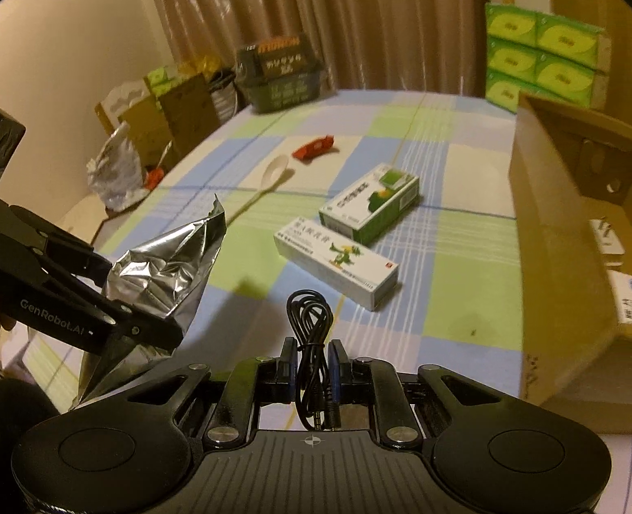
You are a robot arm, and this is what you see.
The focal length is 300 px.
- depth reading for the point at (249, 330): 262 mm
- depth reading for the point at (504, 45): 423 mm
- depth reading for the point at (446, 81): 1216 mm
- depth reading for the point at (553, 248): 164 mm
